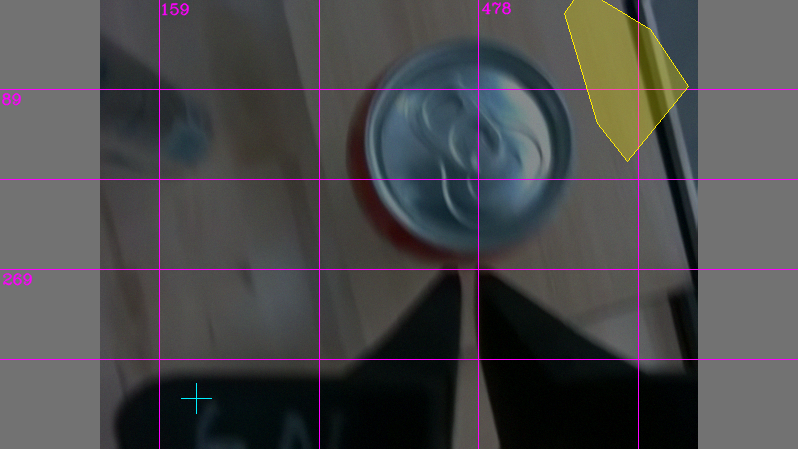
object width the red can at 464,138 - 6 cm
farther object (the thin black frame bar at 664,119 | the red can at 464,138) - the thin black frame bar
